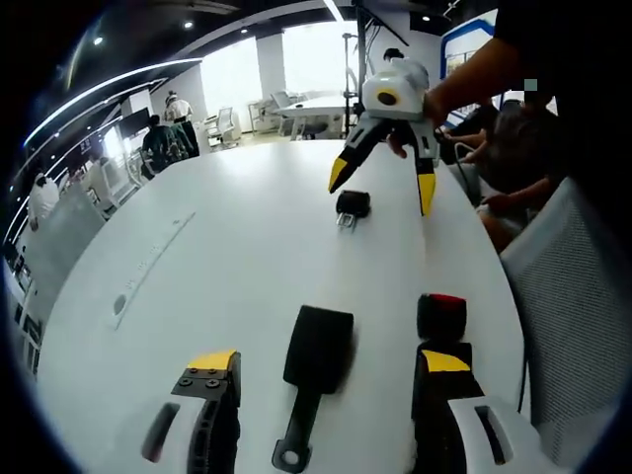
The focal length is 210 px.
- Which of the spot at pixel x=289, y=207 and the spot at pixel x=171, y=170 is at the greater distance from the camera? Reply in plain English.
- Of the two, the spot at pixel x=289, y=207 and the spot at pixel x=171, y=170, the farther is the spot at pixel x=171, y=170.
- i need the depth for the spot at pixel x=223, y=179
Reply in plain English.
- The range from the camera to the spot at pixel x=223, y=179 is 47.0 centimetres.
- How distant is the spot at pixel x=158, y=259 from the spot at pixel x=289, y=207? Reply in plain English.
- Measured point to point, the spot at pixel x=289, y=207 and the spot at pixel x=158, y=259 are 25.8 centimetres apart.
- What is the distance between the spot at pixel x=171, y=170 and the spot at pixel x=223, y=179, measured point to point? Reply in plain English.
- The spot at pixel x=223, y=179 lies at a distance from the spot at pixel x=171, y=170 of about 44.9 centimetres.
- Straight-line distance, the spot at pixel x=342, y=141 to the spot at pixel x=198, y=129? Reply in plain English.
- The spot at pixel x=342, y=141 and the spot at pixel x=198, y=129 sit about 335.4 centimetres from each other.
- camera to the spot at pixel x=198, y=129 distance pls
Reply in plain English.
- The z-distance from the camera to the spot at pixel x=198, y=129 is 256.4 centimetres.
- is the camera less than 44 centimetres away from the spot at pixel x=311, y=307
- yes
